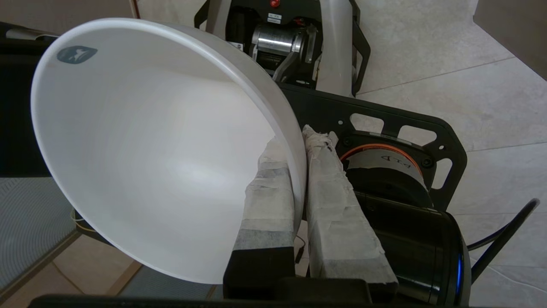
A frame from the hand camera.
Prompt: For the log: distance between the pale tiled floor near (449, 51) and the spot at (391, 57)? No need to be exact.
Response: Around 18 centimeters.

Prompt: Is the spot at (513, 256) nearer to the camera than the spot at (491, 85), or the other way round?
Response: The spot at (491, 85) is the nearer one.

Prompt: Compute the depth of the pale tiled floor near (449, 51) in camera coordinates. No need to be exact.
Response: 91 centimeters from the camera.

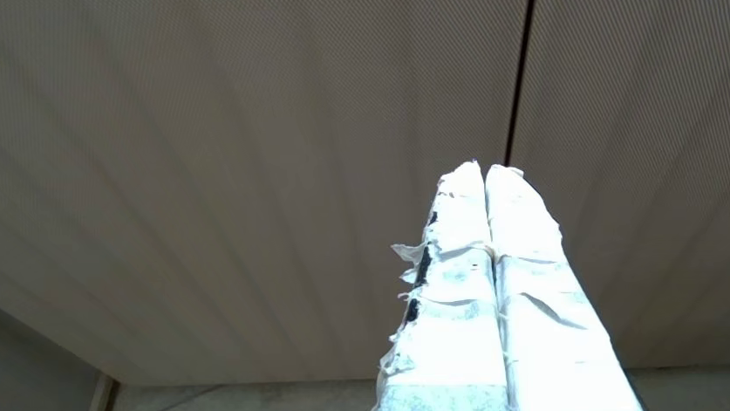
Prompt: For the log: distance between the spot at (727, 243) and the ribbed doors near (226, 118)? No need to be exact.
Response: Around 36 centimeters.

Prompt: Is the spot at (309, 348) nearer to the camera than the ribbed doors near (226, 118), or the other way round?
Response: The ribbed doors near (226, 118) is the nearer one.

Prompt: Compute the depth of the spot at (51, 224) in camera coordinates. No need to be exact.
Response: 39 centimeters from the camera.

